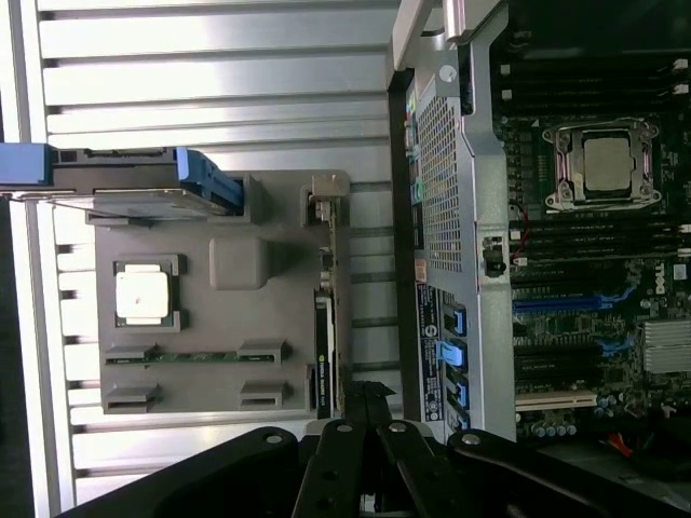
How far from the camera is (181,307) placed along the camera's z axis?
1.202 ft

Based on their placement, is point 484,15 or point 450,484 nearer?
point 450,484

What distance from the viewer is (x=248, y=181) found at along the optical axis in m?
0.328

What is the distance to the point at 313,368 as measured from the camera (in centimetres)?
36.3

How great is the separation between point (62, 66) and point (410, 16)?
308 millimetres

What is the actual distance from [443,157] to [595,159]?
17.7 cm

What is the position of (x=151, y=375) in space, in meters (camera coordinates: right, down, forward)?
(-0.168, 0.096, 0.367)

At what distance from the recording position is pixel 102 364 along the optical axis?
34.1 centimetres

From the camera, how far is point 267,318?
1.220ft

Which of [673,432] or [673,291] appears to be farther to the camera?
[673,291]

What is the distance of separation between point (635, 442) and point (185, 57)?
494mm

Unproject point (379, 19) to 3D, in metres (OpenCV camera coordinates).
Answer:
(0.030, -0.213, 0.367)

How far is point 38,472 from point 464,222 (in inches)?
16.60

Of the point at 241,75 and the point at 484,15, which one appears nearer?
the point at 484,15

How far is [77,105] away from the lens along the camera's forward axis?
1.200 feet

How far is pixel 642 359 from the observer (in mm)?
364

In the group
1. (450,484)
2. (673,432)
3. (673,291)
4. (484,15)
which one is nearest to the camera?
(450,484)

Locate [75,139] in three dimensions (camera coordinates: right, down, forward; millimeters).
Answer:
(-235, -108, 366)

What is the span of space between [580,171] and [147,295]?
14.80 inches

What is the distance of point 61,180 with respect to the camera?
21.4cm

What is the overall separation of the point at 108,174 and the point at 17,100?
239mm

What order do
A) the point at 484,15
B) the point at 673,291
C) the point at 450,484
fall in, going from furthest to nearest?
the point at 673,291
the point at 484,15
the point at 450,484

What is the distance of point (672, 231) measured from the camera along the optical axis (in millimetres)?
360
